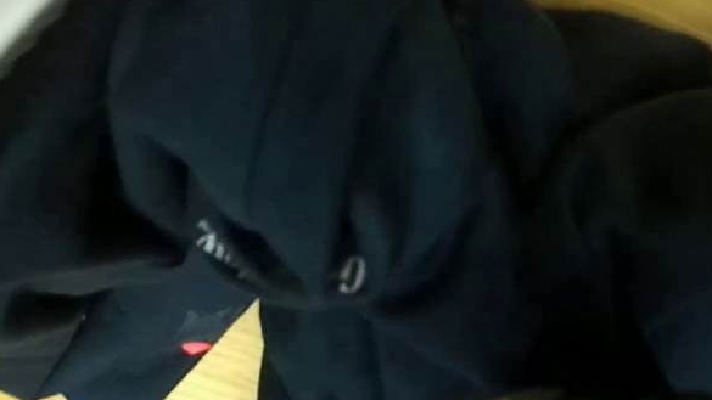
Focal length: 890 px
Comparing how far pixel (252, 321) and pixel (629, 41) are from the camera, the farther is pixel (252, 321).
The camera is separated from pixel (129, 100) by 6 inches.
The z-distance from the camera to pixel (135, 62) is 6 inches.
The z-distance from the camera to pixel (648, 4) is 10 inches.
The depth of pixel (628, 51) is 10 inches.
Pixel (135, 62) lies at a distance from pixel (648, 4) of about 6 inches.
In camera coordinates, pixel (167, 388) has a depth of 12 inches.
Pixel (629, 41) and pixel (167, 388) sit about 7 inches from each other.
